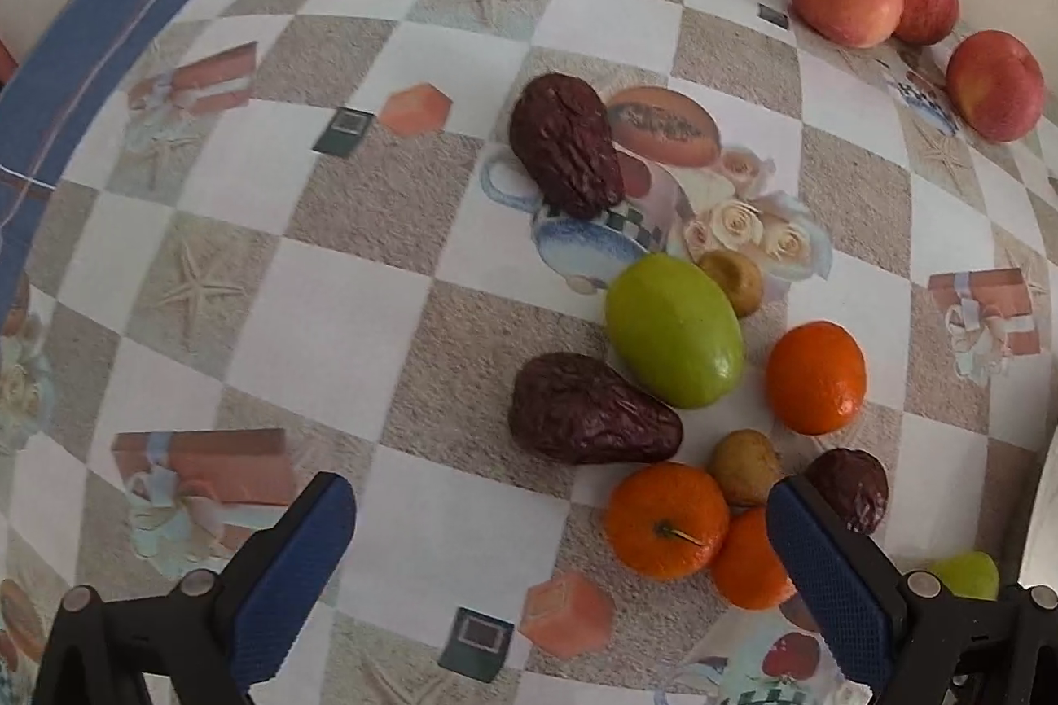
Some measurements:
If you read the photo like a line of Hebrew text, does the orange at [818, 365] come before or after the middle?
before
Listing the orange at [818, 365] and the wrinkled dark-brown fruit at [573, 409] by position from left to right, someone accidentally reversed the order. Which ended up last, the orange at [818, 365] or the wrinkled dark-brown fruit at [573, 409]?
the wrinkled dark-brown fruit
